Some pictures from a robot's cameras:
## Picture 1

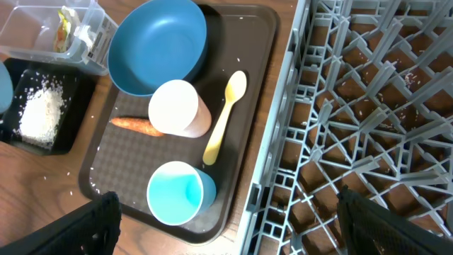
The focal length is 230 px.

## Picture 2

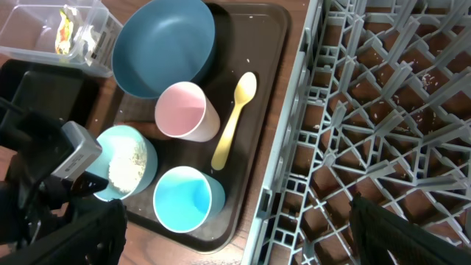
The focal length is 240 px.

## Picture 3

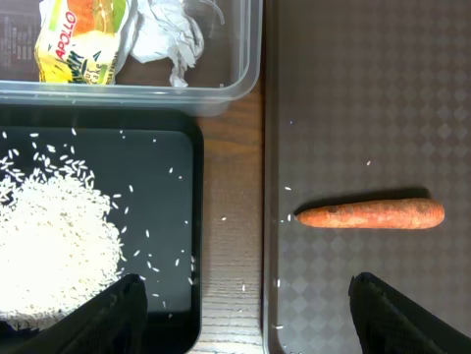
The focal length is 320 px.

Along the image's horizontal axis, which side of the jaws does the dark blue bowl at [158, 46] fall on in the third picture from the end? left
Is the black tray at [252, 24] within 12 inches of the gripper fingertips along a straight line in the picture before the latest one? no
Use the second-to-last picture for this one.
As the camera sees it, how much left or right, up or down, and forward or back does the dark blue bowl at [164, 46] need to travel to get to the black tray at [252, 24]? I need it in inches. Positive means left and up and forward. (-6.6, +0.9, -1.8)
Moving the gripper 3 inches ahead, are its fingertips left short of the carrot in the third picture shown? yes
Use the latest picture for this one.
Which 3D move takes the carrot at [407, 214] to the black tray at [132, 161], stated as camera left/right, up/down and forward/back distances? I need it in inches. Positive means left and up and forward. (+9.2, +1.8, +0.0)
